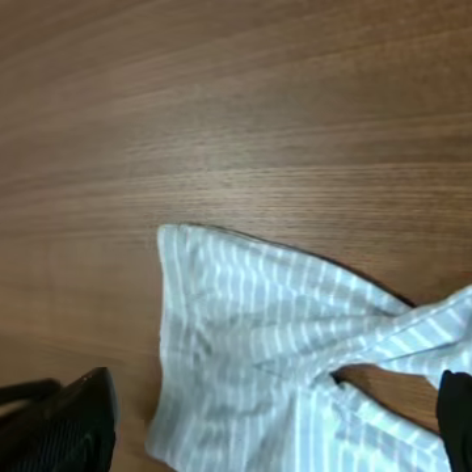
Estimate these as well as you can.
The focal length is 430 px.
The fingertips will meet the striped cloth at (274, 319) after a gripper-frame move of 0.9 cm left, 9.6 cm down and 15.9 cm forward.
